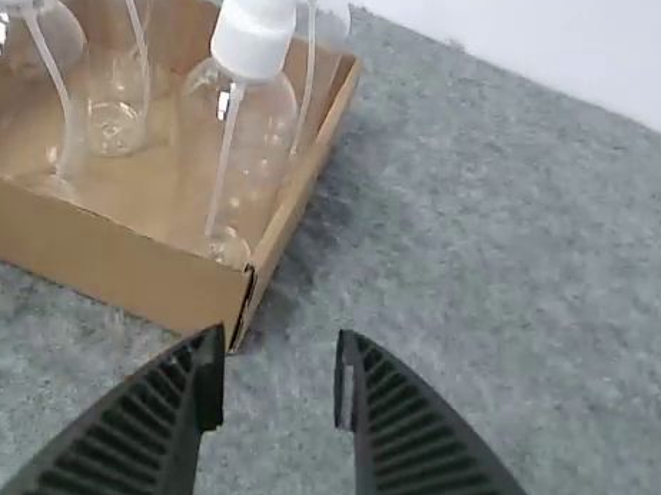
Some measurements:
What is the range offset of the spot at (442,13) behind the bottles @ (235,128), in inches? Roughly is fine. Don't use digits. nine inches
If I'm looking through this camera, how far away is the spot at (308,445), in inches? Roughly is fine. Don't use digits. nine inches
How far away from the viewer does the spot at (550,142) sit, in inches? Roughly is fine. Don't use digits. fifteen inches
How far back from the lens is the spot at (389,12), in inches? Roughly is fine. Don't use digits. seventeen inches
State how much farther from the camera the spot at (119,27) is than the spot at (0,401). Answer in inches. Roughly is fine. Don't use digits. two inches
In the actual world, the spot at (389,12) is how far from the bottles @ (235,128), in inches? Roughly is fine. Don't use digits. eleven inches
Estimate the distance that separates the spot at (308,445) and the spot at (550,142). Answer in inches. Roughly is fine. Don't use digits. nine inches
